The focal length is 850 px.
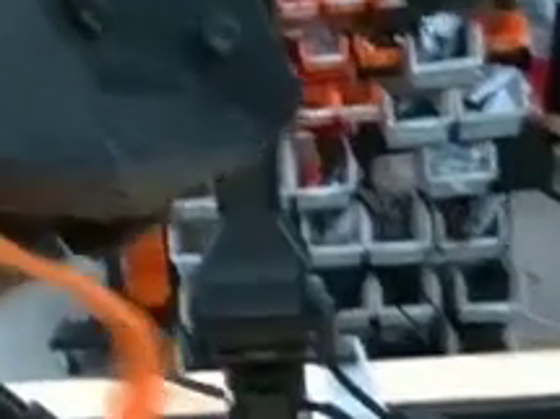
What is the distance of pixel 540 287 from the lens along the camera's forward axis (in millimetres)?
3017

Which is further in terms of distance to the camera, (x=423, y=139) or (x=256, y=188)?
(x=423, y=139)

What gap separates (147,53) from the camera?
0.12m

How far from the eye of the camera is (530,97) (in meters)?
2.25

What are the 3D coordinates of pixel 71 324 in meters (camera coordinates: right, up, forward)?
(-0.690, -0.378, 2.730)

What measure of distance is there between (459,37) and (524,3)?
0.21 m

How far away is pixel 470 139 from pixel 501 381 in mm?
1569

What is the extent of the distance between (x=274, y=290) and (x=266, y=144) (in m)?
0.41

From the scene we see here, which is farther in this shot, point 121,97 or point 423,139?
point 423,139

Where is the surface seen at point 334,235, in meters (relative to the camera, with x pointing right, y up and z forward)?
(0.127, -0.070, 2.265)

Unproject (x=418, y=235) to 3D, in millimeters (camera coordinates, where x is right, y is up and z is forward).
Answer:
(326, -70, 2250)

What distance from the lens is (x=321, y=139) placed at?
236.3 cm

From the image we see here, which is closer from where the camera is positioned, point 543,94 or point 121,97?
point 121,97

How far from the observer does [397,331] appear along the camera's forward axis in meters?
2.31

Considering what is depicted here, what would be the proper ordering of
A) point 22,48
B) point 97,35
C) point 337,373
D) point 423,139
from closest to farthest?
point 22,48 → point 97,35 → point 337,373 → point 423,139

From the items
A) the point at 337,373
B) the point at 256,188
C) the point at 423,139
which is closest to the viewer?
the point at 256,188

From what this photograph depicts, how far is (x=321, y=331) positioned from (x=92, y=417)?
20.0cm

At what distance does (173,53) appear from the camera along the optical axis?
122mm

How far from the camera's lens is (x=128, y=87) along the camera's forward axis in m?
0.11

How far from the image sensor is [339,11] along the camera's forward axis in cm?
222.8

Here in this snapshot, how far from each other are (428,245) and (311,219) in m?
0.29

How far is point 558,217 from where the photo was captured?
375.9 centimetres

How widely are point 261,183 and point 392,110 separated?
1.75m
